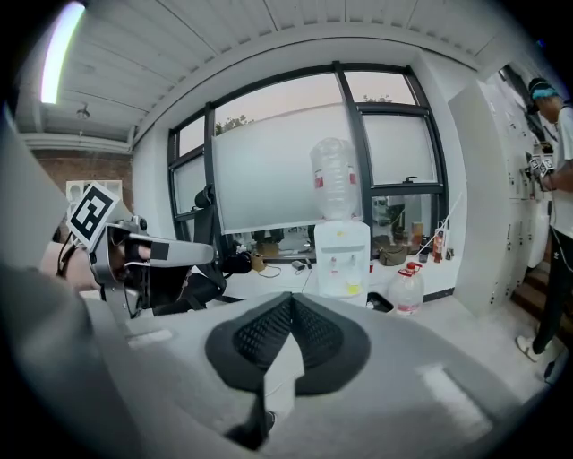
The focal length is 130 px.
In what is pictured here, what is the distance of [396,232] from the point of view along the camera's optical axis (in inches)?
47.56

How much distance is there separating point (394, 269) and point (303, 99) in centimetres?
187.8

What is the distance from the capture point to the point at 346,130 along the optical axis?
110.8cm

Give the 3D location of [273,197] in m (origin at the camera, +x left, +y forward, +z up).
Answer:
(0.167, 1.393, 0.284)

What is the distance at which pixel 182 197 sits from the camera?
1716 mm

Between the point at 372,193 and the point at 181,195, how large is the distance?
2.475 m

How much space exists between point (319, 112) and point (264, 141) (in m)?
0.640

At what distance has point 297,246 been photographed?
1.544m

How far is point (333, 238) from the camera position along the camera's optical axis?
70.2 cm

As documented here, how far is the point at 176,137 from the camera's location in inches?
60.68

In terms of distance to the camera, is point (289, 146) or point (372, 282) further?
point (289, 146)

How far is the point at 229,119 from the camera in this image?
1.343 meters

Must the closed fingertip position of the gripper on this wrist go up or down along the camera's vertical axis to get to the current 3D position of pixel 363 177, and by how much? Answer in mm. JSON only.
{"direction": "up", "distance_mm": 481}

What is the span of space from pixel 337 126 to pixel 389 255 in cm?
130.2

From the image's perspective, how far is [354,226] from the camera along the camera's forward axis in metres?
0.691

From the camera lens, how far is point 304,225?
4.564 ft

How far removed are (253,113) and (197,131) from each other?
3.007 ft

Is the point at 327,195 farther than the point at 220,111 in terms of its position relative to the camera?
No

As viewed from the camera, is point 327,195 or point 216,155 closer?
point 327,195

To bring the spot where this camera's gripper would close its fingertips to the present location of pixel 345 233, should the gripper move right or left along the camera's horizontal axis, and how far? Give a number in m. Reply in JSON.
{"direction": "right", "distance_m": 0.299}

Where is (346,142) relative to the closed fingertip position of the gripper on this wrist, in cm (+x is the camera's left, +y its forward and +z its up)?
(-31.8, 53.2, 49.7)

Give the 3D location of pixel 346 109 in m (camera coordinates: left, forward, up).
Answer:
(-0.568, 1.063, 1.157)

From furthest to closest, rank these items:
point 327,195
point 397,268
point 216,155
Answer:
point 216,155
point 397,268
point 327,195

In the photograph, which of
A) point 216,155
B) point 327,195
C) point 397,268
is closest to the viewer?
point 327,195

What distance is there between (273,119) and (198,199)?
43.67 inches

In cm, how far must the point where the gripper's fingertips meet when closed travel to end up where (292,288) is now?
105.8

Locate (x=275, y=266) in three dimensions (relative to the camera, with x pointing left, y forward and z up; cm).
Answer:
(15.0, 139.5, -44.3)
